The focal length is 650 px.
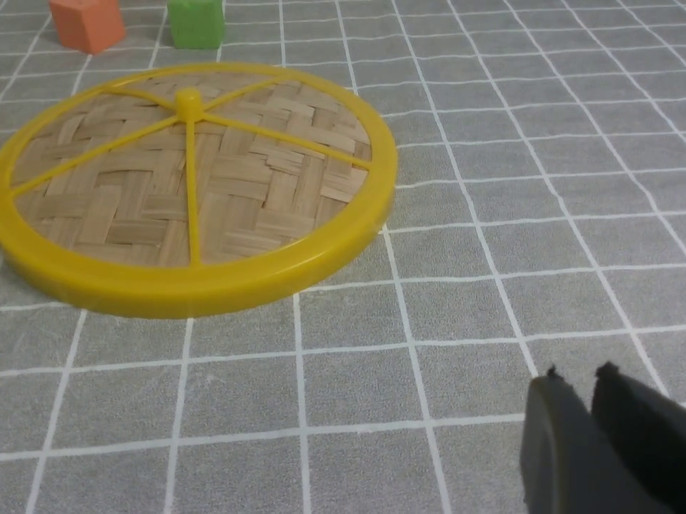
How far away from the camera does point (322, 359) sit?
0.279 meters

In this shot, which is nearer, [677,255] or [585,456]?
[585,456]

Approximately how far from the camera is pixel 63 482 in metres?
0.236

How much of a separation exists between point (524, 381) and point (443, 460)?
2.06 inches

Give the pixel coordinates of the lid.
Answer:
[188, 185]

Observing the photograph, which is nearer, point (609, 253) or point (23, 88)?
point (609, 253)

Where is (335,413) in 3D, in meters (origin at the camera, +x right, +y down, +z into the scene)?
(-0.003, 0.063, 0.259)

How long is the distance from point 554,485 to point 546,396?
23 mm

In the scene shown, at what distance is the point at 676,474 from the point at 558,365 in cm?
19.1

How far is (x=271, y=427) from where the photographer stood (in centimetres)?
25.4

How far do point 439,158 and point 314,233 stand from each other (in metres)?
0.116

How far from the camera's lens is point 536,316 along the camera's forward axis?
0.298 metres

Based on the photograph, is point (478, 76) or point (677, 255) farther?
point (478, 76)

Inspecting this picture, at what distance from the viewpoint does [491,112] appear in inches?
16.91

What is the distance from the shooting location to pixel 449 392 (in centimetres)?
26.7

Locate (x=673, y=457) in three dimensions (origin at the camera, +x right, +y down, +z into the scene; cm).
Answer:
(4.7, 2.9, 9.5)

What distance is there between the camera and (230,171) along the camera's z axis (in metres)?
0.328

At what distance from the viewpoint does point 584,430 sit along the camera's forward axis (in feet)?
0.333
